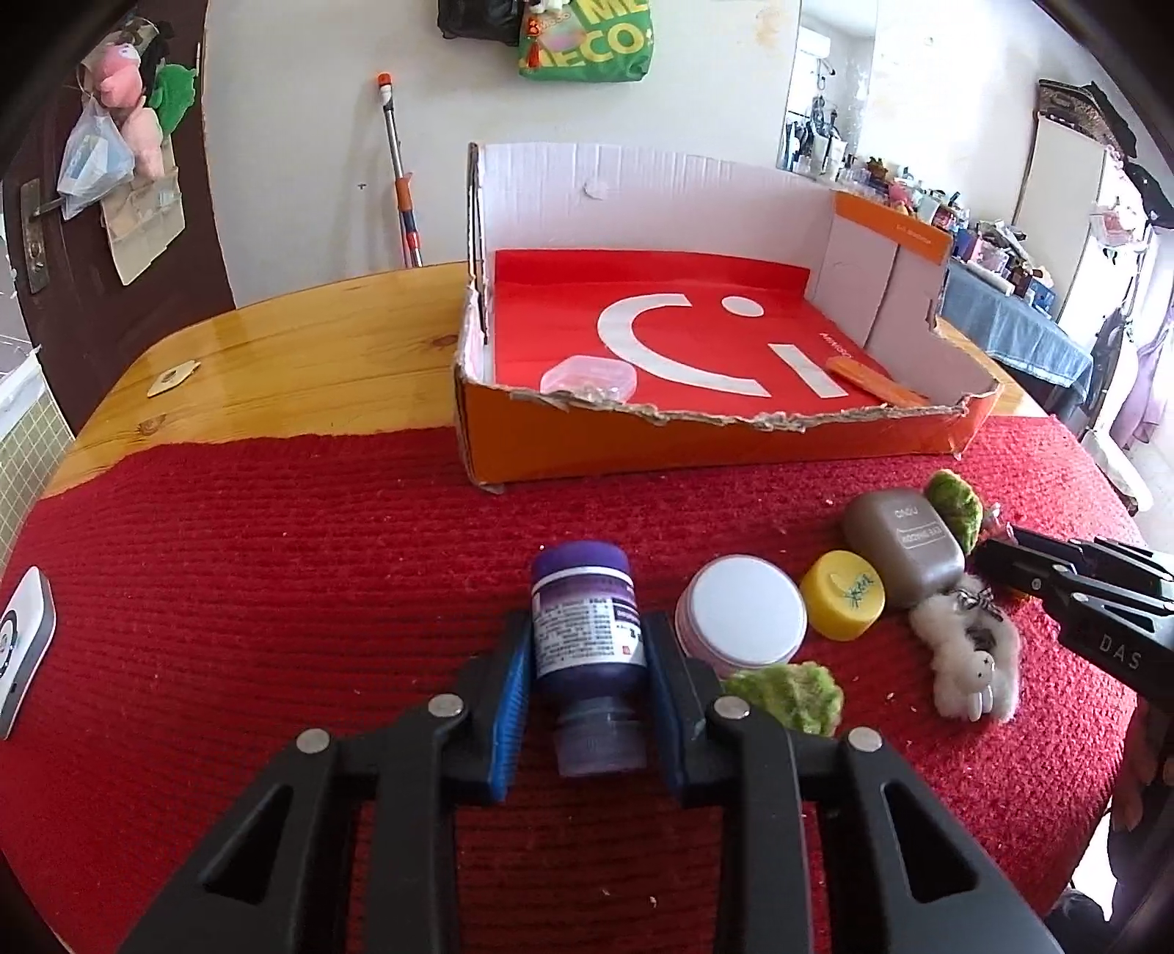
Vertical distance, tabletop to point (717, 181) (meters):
0.088
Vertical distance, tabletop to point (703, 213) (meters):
0.060
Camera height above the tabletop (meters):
0.119
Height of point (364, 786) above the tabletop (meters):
0.037
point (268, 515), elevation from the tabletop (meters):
0.000
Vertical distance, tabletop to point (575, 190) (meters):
0.070
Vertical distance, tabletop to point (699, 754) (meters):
0.039
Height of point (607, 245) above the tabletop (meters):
0.029
